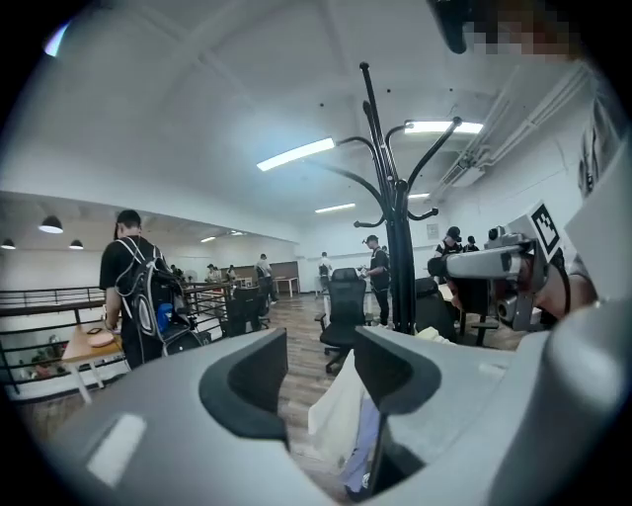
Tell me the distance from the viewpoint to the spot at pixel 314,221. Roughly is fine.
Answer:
538 centimetres.
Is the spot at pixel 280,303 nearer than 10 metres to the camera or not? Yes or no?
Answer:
Yes.
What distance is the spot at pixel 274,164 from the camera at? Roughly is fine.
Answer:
195 centimetres.
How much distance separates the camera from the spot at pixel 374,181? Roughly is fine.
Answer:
364 centimetres.
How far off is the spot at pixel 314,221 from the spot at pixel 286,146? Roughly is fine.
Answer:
309 centimetres.
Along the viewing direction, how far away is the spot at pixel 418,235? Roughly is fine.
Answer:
440 centimetres.
